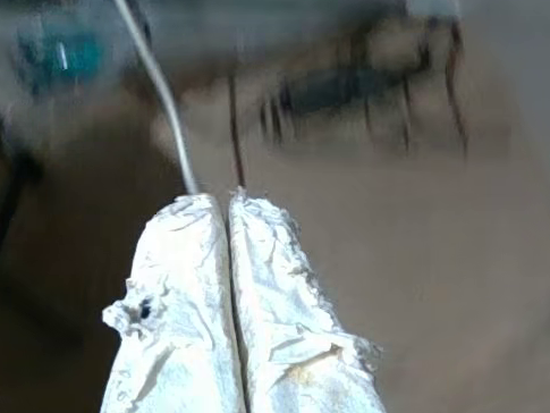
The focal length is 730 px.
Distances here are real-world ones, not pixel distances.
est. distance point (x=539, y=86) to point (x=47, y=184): 55.3 centimeters.
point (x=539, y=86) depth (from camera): 75.2 centimeters.
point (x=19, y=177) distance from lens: 85.4 centimeters.
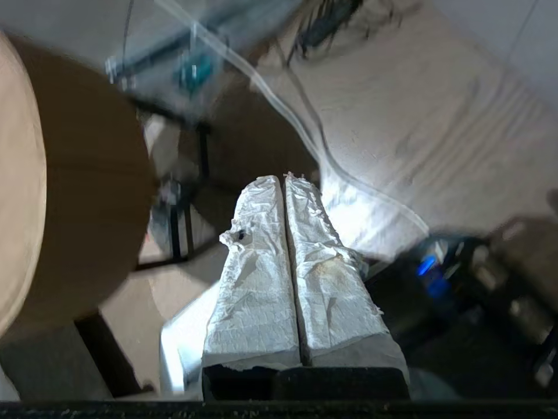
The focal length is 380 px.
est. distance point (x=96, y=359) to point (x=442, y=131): 106.9 centimeters.
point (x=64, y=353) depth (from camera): 91.5 centimeters.
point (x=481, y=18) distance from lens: 64.8 centimeters.
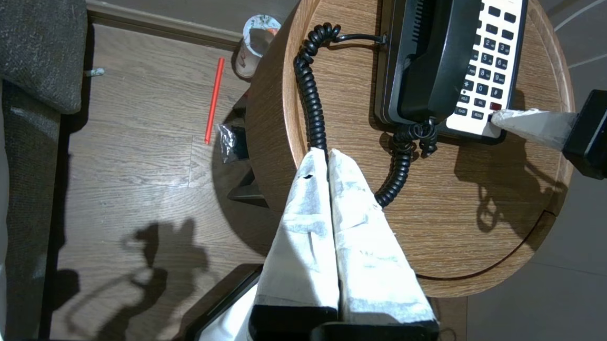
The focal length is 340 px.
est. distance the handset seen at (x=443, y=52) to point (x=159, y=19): 73.7 centimeters.
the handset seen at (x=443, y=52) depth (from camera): 30.1 centimeters.
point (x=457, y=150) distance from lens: 39.9 centimeters.
